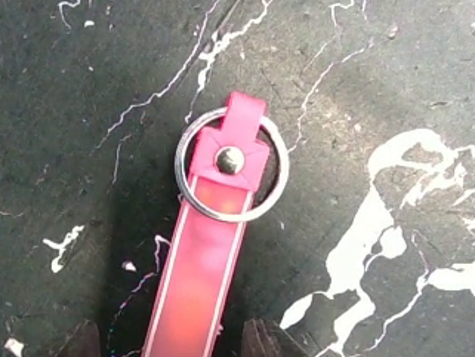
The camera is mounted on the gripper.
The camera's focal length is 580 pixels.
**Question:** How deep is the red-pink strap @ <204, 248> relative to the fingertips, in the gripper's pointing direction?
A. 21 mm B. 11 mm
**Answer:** A

